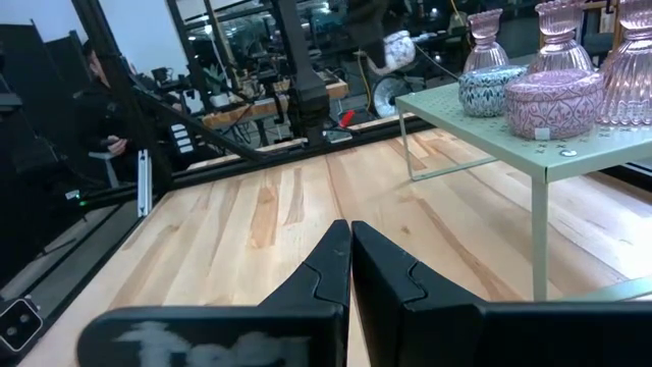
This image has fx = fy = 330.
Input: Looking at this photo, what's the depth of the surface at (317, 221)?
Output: Estimated at 49 centimeters.
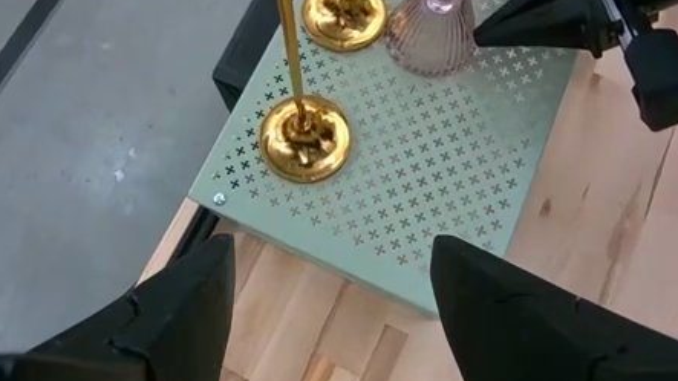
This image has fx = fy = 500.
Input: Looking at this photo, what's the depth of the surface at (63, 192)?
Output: Estimated at 133 centimeters.
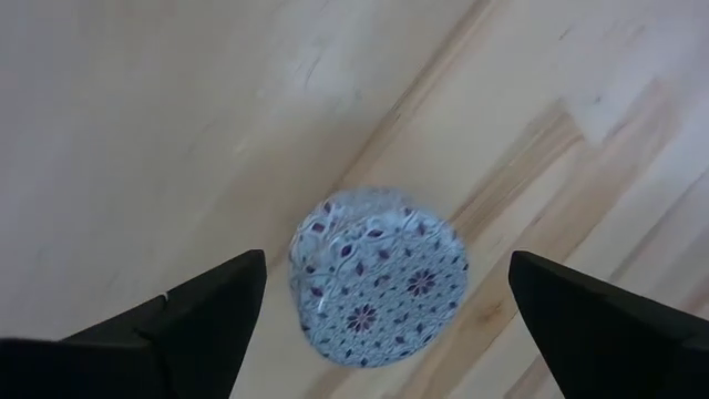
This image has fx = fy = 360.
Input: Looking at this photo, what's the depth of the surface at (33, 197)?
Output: Estimated at 11 centimeters.
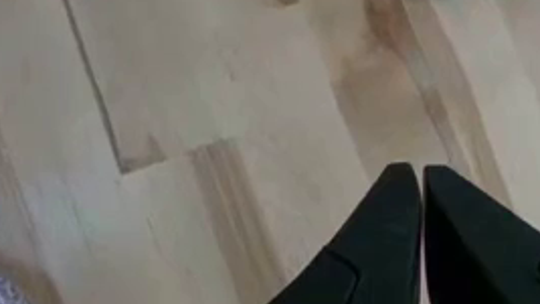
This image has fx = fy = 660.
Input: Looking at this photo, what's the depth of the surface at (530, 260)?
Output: Estimated at 7 centimeters.
